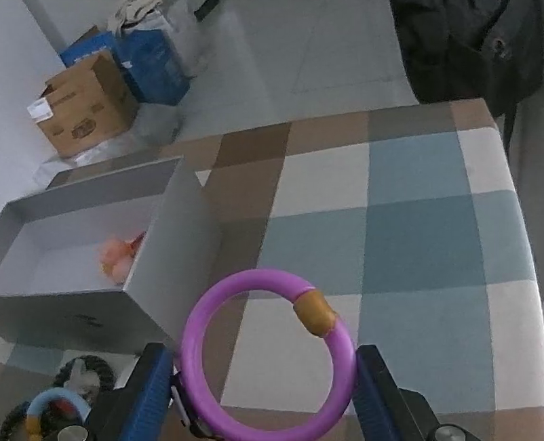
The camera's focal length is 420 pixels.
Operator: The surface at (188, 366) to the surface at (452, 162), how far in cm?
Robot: 20.8 cm
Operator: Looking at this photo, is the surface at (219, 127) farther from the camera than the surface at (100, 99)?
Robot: yes
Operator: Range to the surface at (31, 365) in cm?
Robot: 24.8 cm
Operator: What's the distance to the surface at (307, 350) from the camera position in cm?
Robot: 19.5 cm
